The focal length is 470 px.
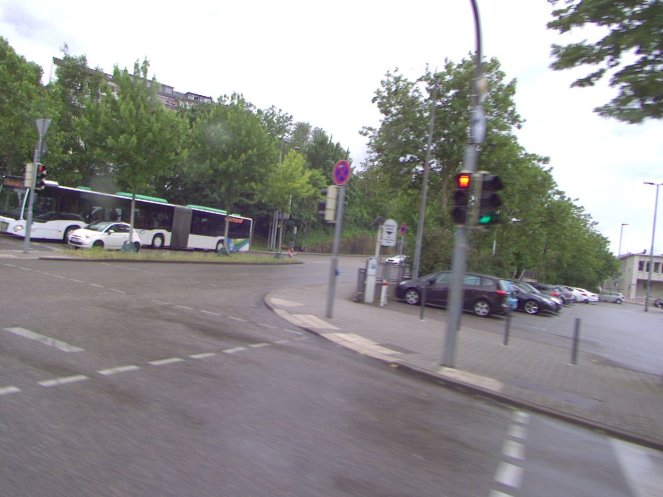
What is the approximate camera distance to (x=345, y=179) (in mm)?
11445

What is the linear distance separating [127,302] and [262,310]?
319cm

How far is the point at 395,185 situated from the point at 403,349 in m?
18.2

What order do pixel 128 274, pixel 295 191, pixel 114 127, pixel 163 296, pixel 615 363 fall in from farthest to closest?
1. pixel 295 191
2. pixel 114 127
3. pixel 128 274
4. pixel 615 363
5. pixel 163 296

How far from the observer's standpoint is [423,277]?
2364 centimetres

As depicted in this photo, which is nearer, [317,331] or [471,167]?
[471,167]

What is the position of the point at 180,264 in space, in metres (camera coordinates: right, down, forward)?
(-6.95, 0.69, 20.79)

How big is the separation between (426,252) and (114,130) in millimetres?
15885

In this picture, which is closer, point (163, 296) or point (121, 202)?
point (163, 296)

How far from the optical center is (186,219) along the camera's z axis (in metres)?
30.1

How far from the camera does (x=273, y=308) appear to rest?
1178cm

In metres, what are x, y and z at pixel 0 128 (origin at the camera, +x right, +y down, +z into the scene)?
(-16.12, -5.64, 21.39)

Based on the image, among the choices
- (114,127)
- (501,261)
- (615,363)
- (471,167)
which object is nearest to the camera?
(471,167)

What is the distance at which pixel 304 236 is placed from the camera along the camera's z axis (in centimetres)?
6817

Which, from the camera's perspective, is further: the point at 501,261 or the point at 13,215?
the point at 501,261

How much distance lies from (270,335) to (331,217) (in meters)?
3.88

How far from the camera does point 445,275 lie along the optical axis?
20.9 m

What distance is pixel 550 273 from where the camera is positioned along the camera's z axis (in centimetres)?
5570

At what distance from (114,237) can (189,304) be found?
524 inches

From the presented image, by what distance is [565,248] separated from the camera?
167ft

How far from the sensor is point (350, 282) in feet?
72.2

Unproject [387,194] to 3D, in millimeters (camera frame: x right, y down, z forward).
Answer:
(2818, -2623, 24250)

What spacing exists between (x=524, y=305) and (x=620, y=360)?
11786 mm
